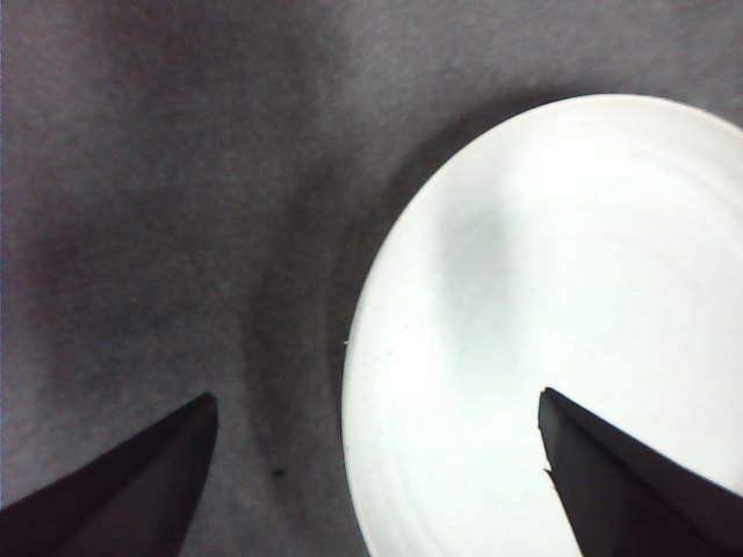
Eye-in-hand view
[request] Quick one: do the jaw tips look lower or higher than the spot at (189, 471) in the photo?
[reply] higher
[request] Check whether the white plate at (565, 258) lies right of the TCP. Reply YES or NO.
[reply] YES
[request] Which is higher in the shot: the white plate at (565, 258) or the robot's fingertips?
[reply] the white plate at (565, 258)
